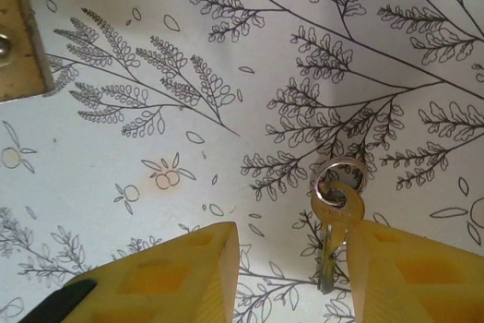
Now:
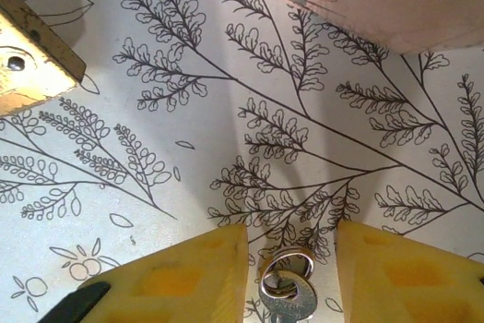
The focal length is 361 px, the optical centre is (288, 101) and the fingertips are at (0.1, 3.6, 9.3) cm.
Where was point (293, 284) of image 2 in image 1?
[343, 196]
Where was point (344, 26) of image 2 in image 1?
out of view
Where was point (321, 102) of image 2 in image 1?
[364, 26]
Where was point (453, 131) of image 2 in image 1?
out of view
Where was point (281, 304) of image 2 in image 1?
[331, 214]
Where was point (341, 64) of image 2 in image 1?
out of view
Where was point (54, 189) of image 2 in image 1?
[145, 111]
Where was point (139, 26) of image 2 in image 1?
out of view
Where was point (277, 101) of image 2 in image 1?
[324, 26]
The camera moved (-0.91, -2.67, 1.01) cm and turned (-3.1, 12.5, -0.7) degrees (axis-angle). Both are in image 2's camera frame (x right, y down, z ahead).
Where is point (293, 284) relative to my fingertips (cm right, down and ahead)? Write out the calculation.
Match in image 1: (343, 196)
Lens distortion: small
Corrected for the turn = (343, 196) rotated by (3.1, -12.5, 0.7) degrees = (263, 175)
Parallax in y = 175 - 284 = -109 px
Pixels from centre = 175 - 101 = 74 px
Depth = (focal length × move down - pixels from centre × move ahead) / parallax = (361 × (-2.67) - 74 × 1.01) / (-109) = (-963.87 - 74.74) / (-109) = -1038.61 / (-109) = 9.5 cm
Right of the camera = (x - centre x) × depth / focal length = (293 - 288) × 9.5 / 361 = 0.1 cm
Down from the camera = (y - centre y) × depth / focal length = (284 - 101) × 9.5 / 361 = 4.8 cm
Offset = (right, down, depth) - fingertips = (0.1, 4.8, 9.5) - (0.1, 3.6, 9.3) = (0.0, 1.2, 0.2) cm
Would the fingertips close on that exact spot? maybe
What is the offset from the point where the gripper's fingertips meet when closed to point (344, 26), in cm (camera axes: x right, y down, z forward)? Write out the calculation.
Match in image 1: out of view, so can't triangulate
Depth by eye ≈ 8.1 cm
Right of the camera = (x - centre x) × depth / focal length = (344 - 288) × 8.1 / 361 = 1.3 cm
Down from the camera = (y - centre y) × depth / focal length = (26 - 101) × 8.1 / 361 = -1.7 cm
Offset = (right, down, depth) - fingertips = (1.3, -1.7, 8.1) - (0.1, 3.6, 9.3) = (1.2, -5.3, -1.2) cm
Would the fingertips close on that exact spot? no
